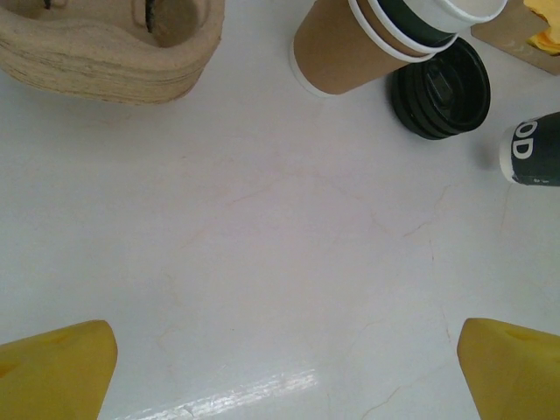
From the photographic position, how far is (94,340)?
85mm

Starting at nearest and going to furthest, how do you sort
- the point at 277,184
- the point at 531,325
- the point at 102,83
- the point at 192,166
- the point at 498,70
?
the point at 102,83
the point at 192,166
the point at 277,184
the point at 531,325
the point at 498,70

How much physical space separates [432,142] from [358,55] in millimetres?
173

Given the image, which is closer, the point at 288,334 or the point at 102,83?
the point at 102,83

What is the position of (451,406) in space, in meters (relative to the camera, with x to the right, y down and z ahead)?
(0.163, 0.188, 0.324)

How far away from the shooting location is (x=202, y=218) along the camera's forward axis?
0.233 metres

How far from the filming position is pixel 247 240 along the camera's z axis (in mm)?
246

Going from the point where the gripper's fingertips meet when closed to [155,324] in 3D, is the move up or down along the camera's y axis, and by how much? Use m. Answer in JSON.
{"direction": "down", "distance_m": 0.036}

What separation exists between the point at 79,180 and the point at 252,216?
0.112 metres

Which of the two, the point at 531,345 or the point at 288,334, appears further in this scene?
the point at 288,334

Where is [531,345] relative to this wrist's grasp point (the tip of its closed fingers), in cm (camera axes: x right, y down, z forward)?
(5.2, -0.6, -2.0)

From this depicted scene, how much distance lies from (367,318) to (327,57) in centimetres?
20.8

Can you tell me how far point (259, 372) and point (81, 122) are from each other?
0.653 ft

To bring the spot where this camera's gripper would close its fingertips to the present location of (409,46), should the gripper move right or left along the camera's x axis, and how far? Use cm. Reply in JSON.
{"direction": "right", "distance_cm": 7.4}

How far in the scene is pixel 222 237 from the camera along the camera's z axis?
9.35 inches

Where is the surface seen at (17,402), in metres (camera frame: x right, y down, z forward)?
(-0.048, 0.035, 0.062)

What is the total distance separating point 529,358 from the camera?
0.225 feet

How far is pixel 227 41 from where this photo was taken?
25.7 cm

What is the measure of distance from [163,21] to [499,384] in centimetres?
20.5

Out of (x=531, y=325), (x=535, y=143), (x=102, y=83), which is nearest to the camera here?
(x=102, y=83)

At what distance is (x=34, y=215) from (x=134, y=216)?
5.1 centimetres

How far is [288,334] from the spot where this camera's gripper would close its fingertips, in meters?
0.169

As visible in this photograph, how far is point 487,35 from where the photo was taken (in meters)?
0.411

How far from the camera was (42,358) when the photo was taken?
7.0 cm

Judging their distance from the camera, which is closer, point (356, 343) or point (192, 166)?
point (192, 166)

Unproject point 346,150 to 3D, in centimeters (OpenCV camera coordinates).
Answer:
(5.8, -5.2, 29.9)

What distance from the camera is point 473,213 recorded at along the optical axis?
0.374m
